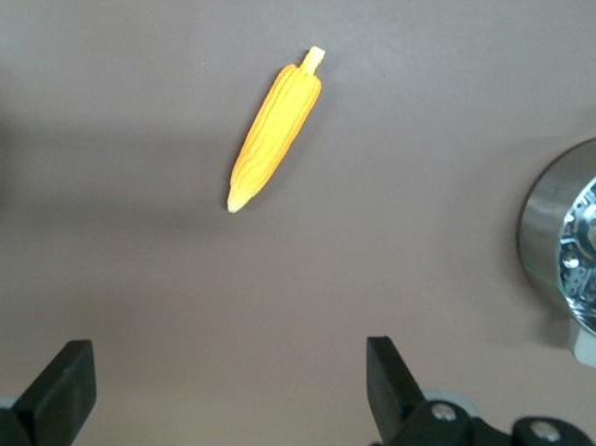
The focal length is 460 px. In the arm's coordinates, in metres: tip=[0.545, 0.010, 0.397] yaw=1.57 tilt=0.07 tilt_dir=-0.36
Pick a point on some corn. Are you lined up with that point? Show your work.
Corn: at (290, 101)
Where the gripper would land: (257, 169)
Offset right in the picture ~ 0.036 m
Offset up in the picture ~ 0.076 m
Picture right, in the arm's axes = (cos(yaw), sin(yaw)) = (cos(1.57), sin(1.57)) = (0.001, 1.000)
Picture up, in the arm's axes = (-sin(yaw), cos(yaw)) = (-1.000, 0.001)
Move = offset right * picture right + offset up * picture up = 0.036 * (0.001, 1.000) + 0.076 * (-1.000, 0.001) = (-0.076, 0.036) m
Target = tip + move = (0.545, 0.010) + (-0.076, 0.036) = (0.469, 0.046) m
Length of the move = sqrt((-0.076)**2 + 0.036**2) = 0.084 m
Lined up (within 0.02 m)? 0.084 >= 0.02, so no
